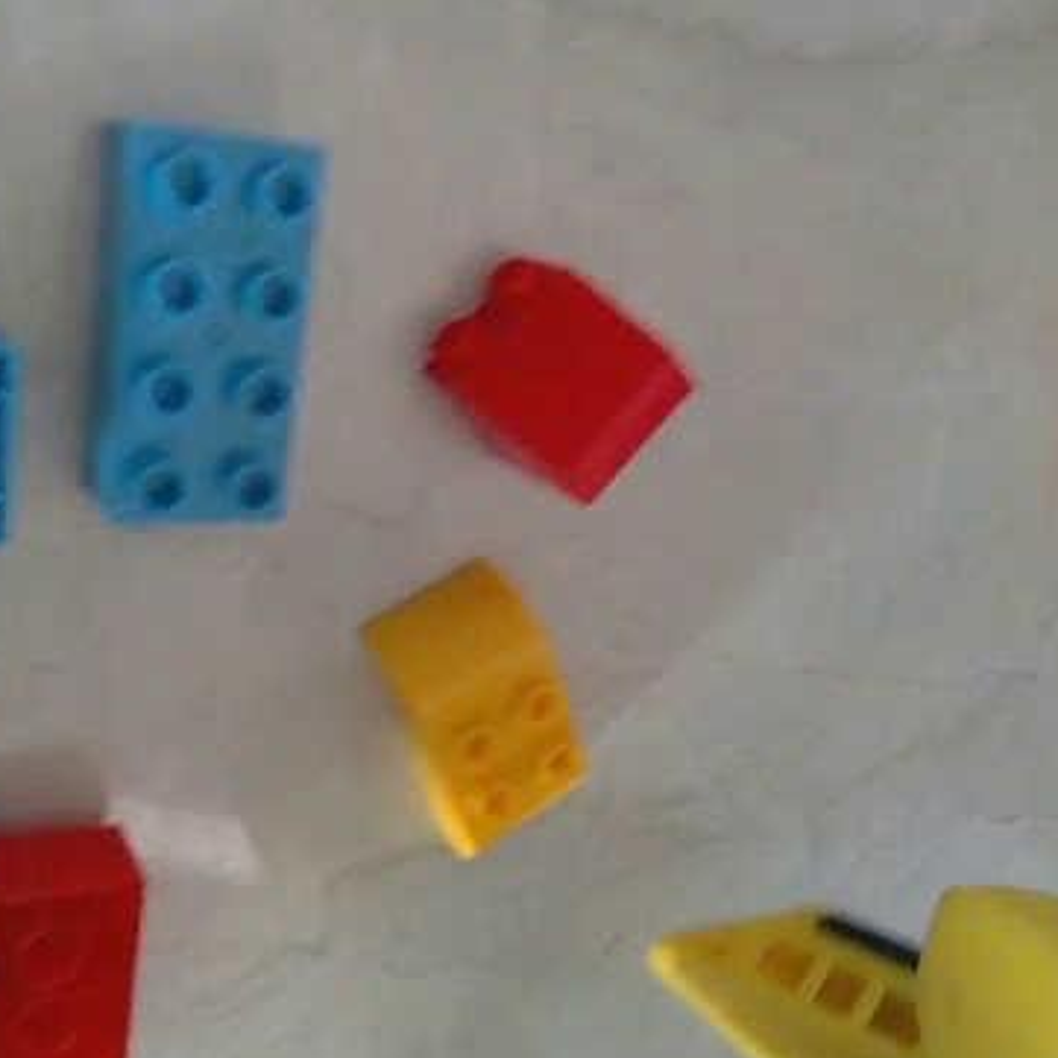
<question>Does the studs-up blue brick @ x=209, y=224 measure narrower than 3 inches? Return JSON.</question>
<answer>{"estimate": true}</answer>
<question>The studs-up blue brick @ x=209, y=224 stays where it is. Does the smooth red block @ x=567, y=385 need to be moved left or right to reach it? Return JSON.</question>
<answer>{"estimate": "left"}</answer>
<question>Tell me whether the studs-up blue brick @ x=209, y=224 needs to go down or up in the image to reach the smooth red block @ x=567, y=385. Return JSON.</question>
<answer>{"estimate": "down"}</answer>
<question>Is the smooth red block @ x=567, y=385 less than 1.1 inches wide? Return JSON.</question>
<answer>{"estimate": false}</answer>
